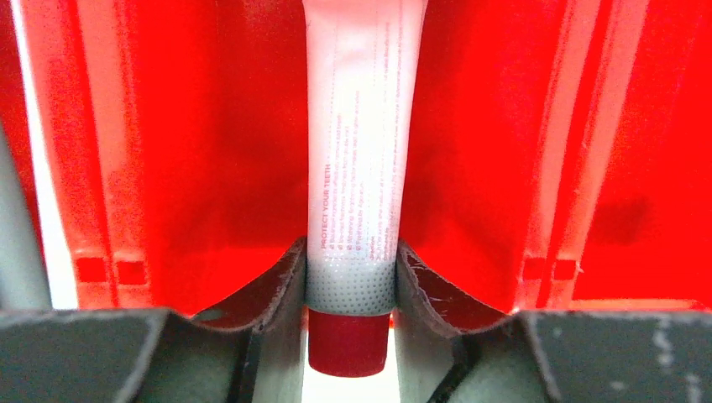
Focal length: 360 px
Let me know the depth of the red bin at (209, 151). Answer in cm. Just the number.
14.1
From this vantage point, how far off is the point at (480, 96) (cm)? Just the number.
13.0
Is the point at (238, 51) nearer to the camera than the point at (600, 165), or the other way round?
point at (600, 165)
I'm wondering how far the point at (479, 302) is from the red bin at (209, 151). Answer in cm. Just the number.
11.3
